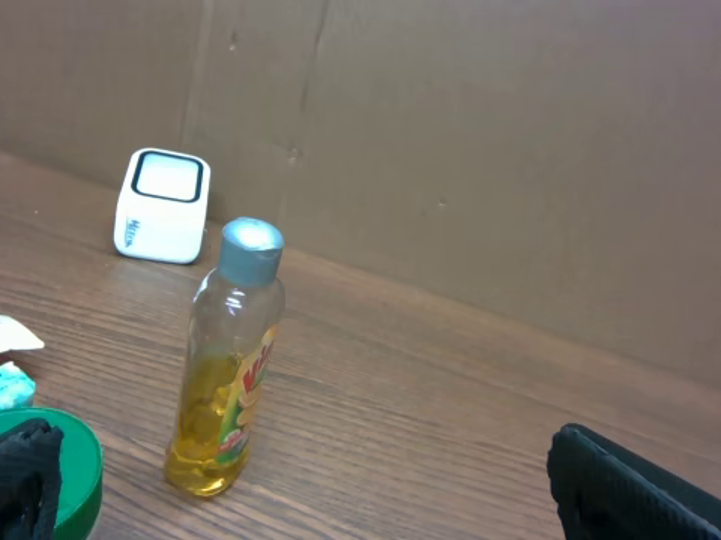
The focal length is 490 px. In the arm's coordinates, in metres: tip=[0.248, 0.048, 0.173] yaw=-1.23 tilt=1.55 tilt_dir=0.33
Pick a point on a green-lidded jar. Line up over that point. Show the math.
Green-lidded jar: at (83, 459)
Spot straight below the gripper: below the image
Offset right in the image ≈ -0.071 m
Offset up in the image ≈ 0.070 m
Image right, in the arm's axes = (cos(yaw), sin(yaw)) = (cos(-1.23), sin(-1.23)) = (0.334, -0.942)
Image up, in the arm's axes = (-sin(yaw), cos(yaw)) = (0.942, 0.334)
Move = offset right × image right + offset up × image up = -0.071 × (0.334, -0.942) + 0.070 × (0.942, 0.334) = (0.042, 0.090) m
New position = tip + move = (0.248, 0.048) + (0.042, 0.090) = (0.290, 0.138) m
Length of the move = √(0.042² + 0.090²) = 0.099 m
Already lined up (within 0.02 m)? 0.099 ≥ 0.02, so no
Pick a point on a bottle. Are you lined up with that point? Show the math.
Bottle: at (239, 299)
Spot straight below the gripper: below the image
Offset right in the image ≈ -0.026 m
Offset up in the image ≈ 0.137 m
Image right, in the arm's axes = (cos(yaw), sin(yaw)) = (cos(-1.23), sin(-1.23)) = (0.334, -0.942)
Image up, in the arm's axes = (-sin(yaw), cos(yaw)) = (0.942, 0.334)
Move = offset right × image right + offset up × image up = -0.026 × (0.334, -0.942) + 0.137 × (0.942, 0.334) = (0.120, 0.070) m
New position = tip + move = (0.248, 0.048) + (0.120, 0.070) = (0.368, 0.118) m
Length of the move = √(0.120² + 0.070²) = 0.139 m
Lined up (within 0.02 m)? 0.139 ≥ 0.02, so no
